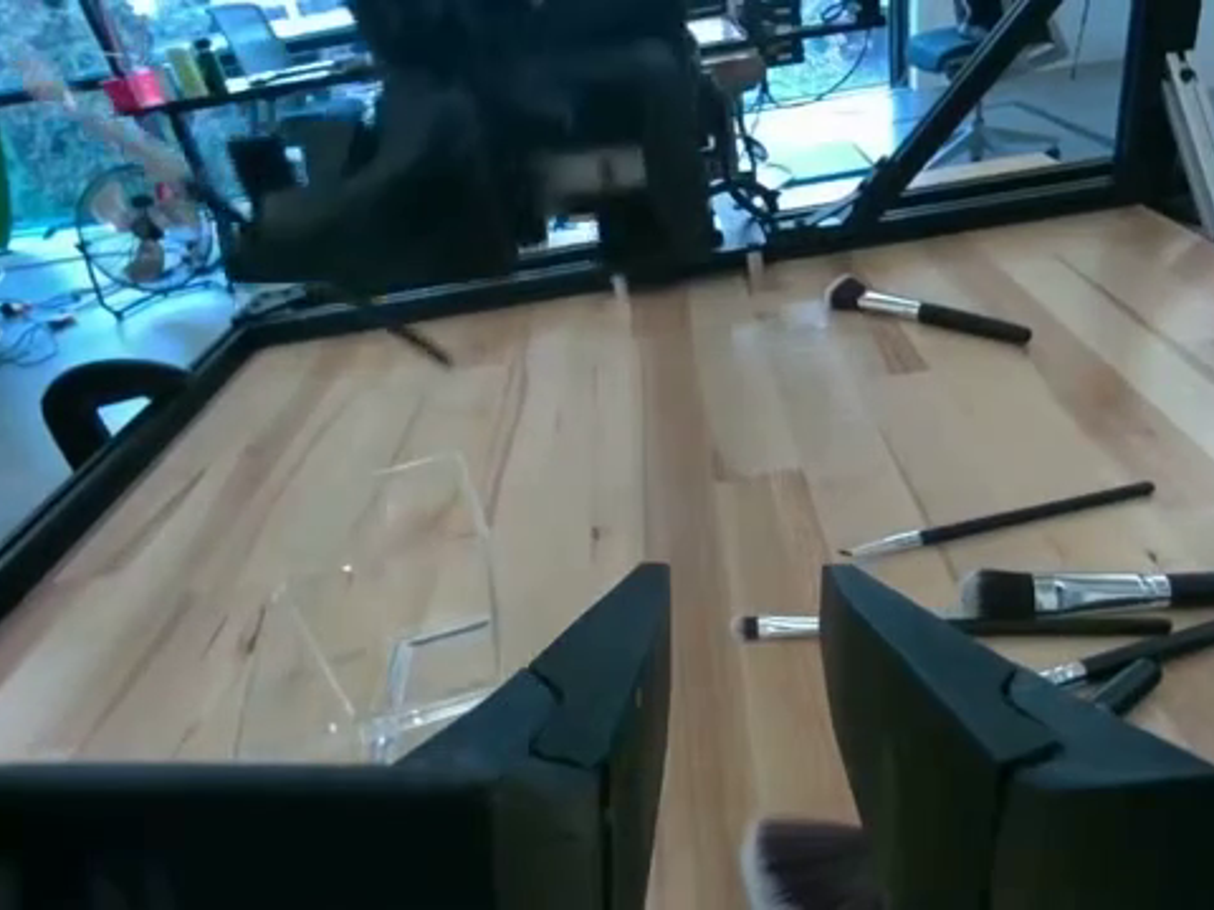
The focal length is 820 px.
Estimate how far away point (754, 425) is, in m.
0.445
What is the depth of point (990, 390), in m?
0.437
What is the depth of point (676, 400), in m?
0.483
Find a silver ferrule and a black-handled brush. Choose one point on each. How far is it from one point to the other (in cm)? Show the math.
Silver ferrule: pixel (1071, 592), depth ≈ 29.4 cm
Black-handled brush: pixel (848, 294), depth ≈ 54.8 cm
Offset across the image ≈ 16.2 cm
Depth offset = 54.8 − 29.4 = 25.4 cm
Total distance = √(offset across the image² + depth offset²) = √(16.2² + 25.4²) = 30.1 cm
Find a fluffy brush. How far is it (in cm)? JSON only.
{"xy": [808, 860], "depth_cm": 23.4}
